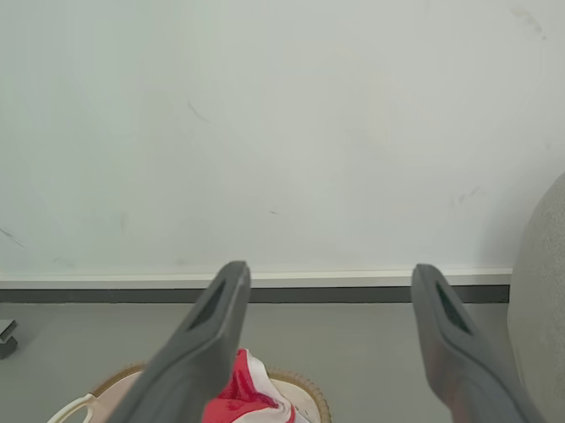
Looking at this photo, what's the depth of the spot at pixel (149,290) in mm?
839 millimeters
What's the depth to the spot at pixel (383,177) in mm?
581 millimeters
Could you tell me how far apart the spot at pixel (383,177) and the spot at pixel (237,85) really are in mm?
233 millimeters
